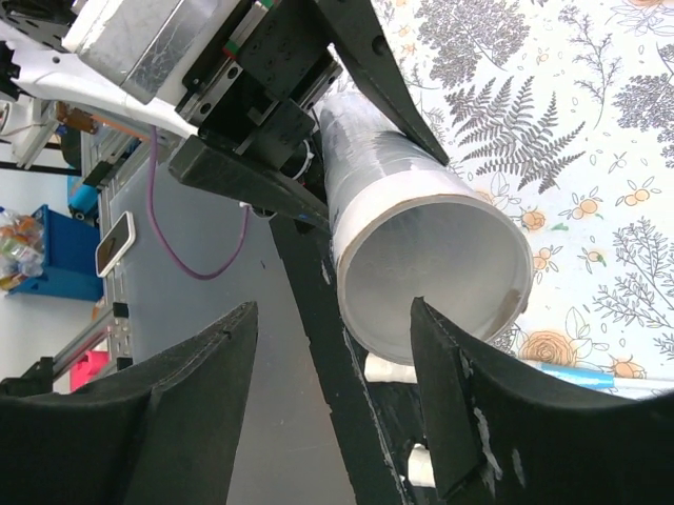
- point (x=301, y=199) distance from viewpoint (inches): 8.8
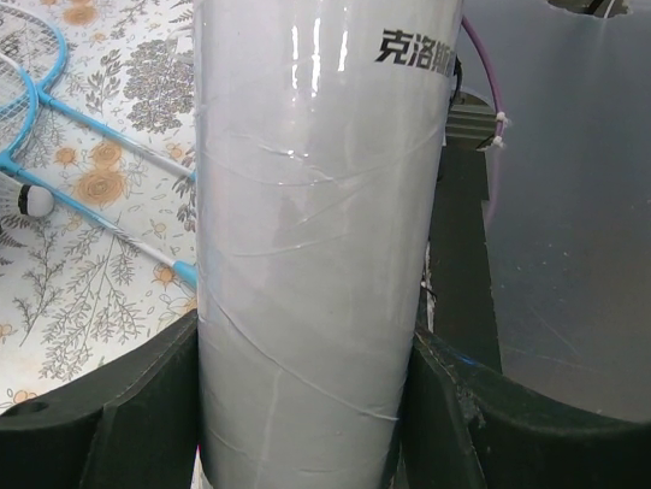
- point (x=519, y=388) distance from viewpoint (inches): 3.5
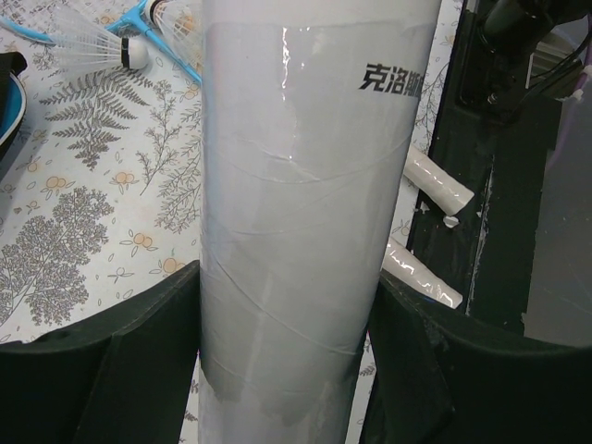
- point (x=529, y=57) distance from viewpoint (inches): 15.8
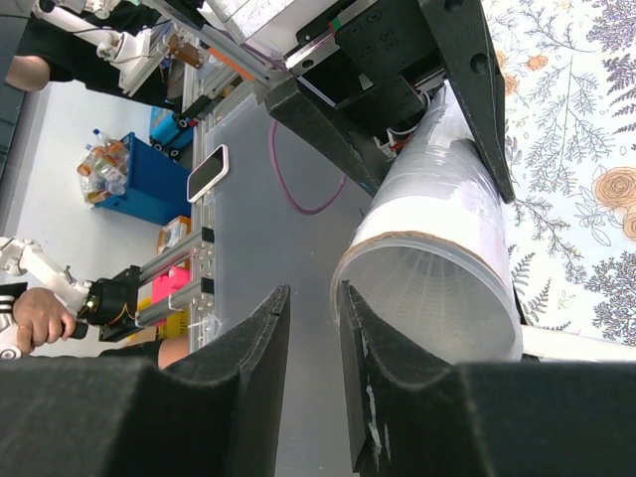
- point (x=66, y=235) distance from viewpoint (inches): 79.7
